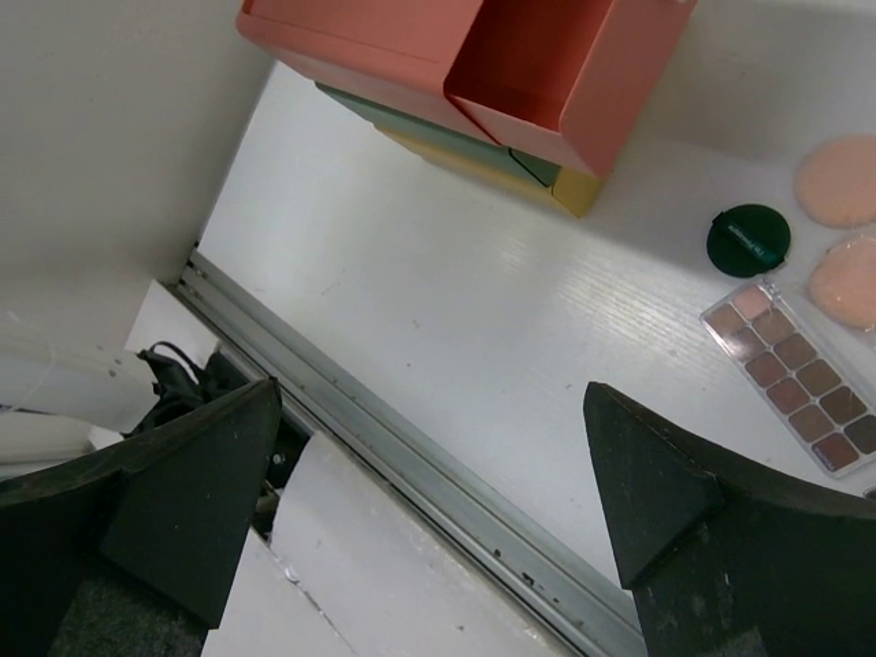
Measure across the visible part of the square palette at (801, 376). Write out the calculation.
Real size ≈ 4.7 cm
Edges: (768, 403), (827, 356)
Apparent size = √((827 − 768)² + (403 − 356)²) = 75 px
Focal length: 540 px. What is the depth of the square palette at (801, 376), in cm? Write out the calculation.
Depth = focal length × real size ÷ apparent size = 540 × 4.7 ÷ 75 = 33.8 cm
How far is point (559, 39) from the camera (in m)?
0.31
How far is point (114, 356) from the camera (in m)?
0.47
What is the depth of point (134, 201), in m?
0.71
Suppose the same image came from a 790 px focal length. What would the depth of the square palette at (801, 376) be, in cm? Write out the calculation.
Depth = focal length × real size ÷ apparent size = 790 × 4.7 ÷ 75 = 49.5 cm
